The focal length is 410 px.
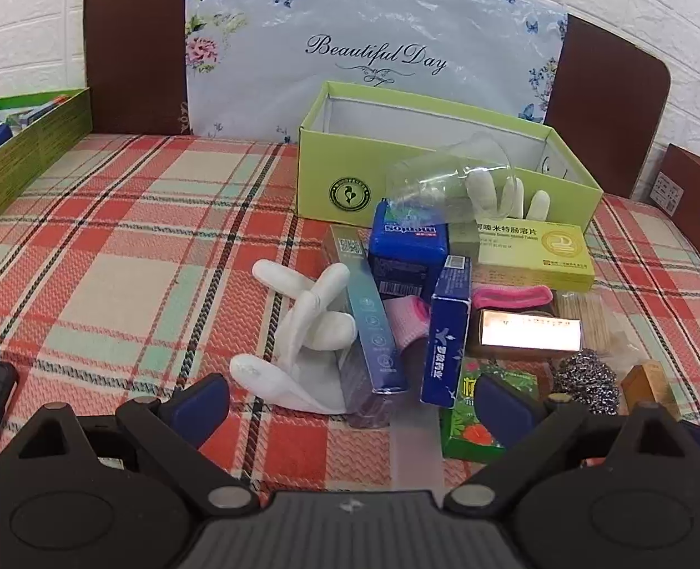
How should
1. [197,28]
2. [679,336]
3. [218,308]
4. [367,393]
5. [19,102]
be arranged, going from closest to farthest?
[367,393] < [218,308] < [679,336] < [197,28] < [19,102]

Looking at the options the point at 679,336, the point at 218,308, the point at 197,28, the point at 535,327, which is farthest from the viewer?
the point at 197,28

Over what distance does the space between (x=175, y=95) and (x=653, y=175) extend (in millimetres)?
750

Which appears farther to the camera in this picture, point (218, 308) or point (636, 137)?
point (636, 137)

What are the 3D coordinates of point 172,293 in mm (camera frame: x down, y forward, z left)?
(7, 283, 130)

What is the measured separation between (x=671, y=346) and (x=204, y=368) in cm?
40.3

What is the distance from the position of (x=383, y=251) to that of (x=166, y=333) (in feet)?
0.512

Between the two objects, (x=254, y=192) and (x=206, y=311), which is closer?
(x=206, y=311)

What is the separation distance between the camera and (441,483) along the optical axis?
19.9 centimetres

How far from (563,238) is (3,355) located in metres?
0.437

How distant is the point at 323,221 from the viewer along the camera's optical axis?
14.61 inches

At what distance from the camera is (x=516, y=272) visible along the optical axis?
0.290 m

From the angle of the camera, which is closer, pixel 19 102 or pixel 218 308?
pixel 218 308

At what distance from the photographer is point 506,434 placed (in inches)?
4.26

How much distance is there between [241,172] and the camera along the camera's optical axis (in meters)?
0.422

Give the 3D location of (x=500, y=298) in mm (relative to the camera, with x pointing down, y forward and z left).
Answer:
(10, 276, -106)

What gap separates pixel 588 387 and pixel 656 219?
0.439m

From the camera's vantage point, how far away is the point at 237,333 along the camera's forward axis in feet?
0.870

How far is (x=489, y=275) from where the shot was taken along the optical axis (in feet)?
0.972

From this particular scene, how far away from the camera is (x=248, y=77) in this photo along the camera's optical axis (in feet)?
1.501

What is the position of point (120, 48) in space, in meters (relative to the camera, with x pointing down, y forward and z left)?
(-0.314, 0.421, 0.307)

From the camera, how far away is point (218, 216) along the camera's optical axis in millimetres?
359

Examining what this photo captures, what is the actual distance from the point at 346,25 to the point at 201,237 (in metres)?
0.303
